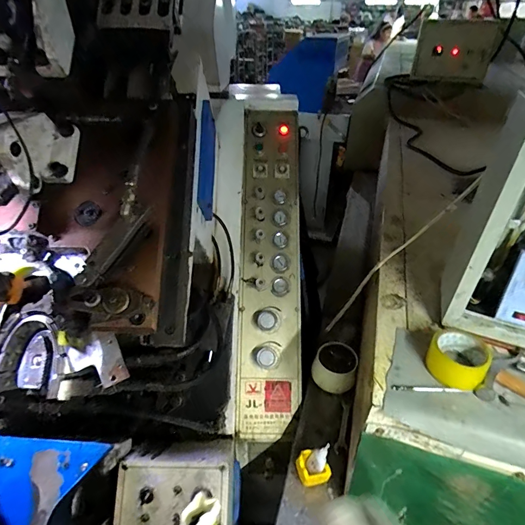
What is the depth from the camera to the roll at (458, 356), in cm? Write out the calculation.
Edge pixels: (427, 349), (488, 370)
Real span parallel to the image plane ≈ 11.1 cm
Span in the image = √((488 - 427)² + (370 - 349)²) = 65 px
Focal length ≈ 360 px
Distance from the camera = focal length · real span / span in the image = 360 · 11.1 / 65 = 61.5 cm
